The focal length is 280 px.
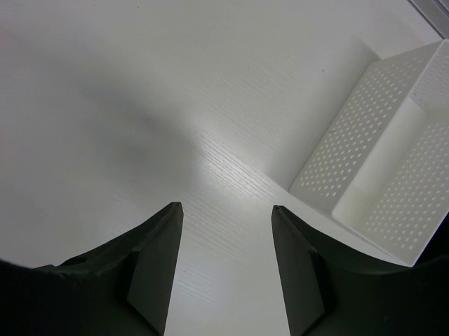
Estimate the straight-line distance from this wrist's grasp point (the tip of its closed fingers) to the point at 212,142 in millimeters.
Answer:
184

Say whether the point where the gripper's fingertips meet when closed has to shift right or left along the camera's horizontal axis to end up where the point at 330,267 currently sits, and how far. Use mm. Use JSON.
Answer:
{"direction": "right", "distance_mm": 27}

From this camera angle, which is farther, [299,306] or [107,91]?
[107,91]

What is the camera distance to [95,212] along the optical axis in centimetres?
30.7

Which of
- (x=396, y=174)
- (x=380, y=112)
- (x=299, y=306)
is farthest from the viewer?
(x=396, y=174)

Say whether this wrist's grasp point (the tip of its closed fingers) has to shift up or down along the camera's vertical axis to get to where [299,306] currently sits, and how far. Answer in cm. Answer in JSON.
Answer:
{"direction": "down", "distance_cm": 2.5}

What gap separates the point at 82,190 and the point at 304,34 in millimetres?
313

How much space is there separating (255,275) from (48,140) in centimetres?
29.0

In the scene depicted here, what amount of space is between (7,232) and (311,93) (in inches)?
14.86

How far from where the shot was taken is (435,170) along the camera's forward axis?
0.329 meters

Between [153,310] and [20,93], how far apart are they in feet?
0.936

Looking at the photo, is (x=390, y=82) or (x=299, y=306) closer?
(x=299, y=306)

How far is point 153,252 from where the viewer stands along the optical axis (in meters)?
0.098

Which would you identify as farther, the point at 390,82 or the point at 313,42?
the point at 313,42

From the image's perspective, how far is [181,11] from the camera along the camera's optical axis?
0.295 m

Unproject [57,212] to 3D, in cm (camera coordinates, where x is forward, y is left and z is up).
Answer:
(29.8, 18.8, -4.6)

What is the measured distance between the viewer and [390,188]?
0.372 meters

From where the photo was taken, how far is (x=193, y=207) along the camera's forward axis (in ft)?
1.082

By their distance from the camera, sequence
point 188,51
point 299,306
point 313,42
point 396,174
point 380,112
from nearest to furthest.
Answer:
point 299,306 < point 380,112 < point 188,51 < point 313,42 < point 396,174

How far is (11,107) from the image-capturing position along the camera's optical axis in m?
0.275

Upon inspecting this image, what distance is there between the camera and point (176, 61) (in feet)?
0.989

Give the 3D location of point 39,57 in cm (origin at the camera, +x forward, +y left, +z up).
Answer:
(27.3, 19.1, 11.4)

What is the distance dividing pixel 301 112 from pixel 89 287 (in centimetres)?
32.5

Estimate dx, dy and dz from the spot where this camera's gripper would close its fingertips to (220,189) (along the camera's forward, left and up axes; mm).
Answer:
(185, 9, 0)

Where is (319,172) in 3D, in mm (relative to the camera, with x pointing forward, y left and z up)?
(317, -103, -1)

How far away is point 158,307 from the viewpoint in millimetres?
106

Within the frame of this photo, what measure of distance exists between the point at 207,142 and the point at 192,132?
21 mm
